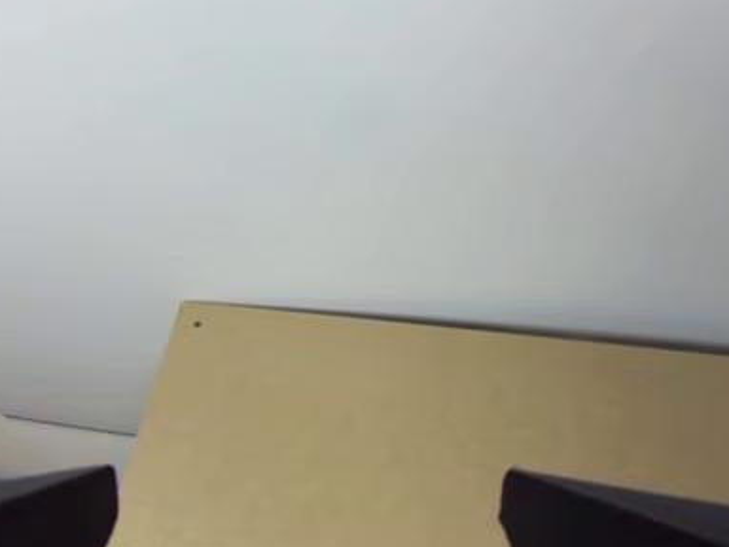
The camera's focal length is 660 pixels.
Let me know the depth of the surface at column 703, row 404. Tell me briefly. The depth is 56.6 centimeters.
How far from the surface at column 154, row 180 is the surface at column 69, row 99? Tell me briefly. About 10.2 centimeters.
Determine whether the surface at column 288, row 72 is located at a distance greater than 20 centimeters from the camera. (Y/N) Y
What's farther from the viewpoint: the surface at column 19, row 345 or the surface at column 154, row 180? Tell me briefly. My answer is the surface at column 19, row 345.
